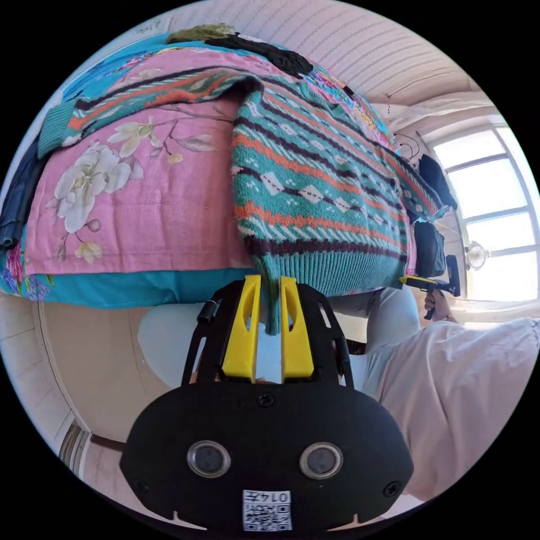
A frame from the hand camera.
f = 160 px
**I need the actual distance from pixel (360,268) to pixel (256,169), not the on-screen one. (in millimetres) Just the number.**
262

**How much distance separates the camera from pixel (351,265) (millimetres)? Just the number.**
277

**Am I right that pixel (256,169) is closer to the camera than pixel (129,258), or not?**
No.

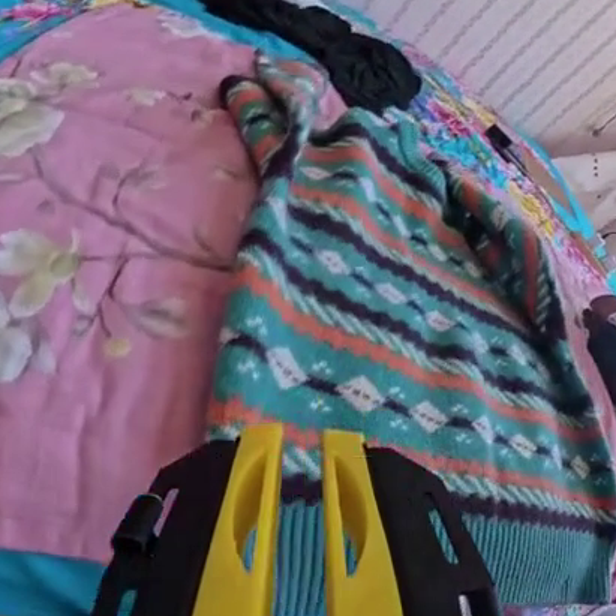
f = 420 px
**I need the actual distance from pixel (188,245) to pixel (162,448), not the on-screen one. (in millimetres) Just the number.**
178

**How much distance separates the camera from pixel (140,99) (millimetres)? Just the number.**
473

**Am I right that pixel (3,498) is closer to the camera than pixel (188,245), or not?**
Yes.

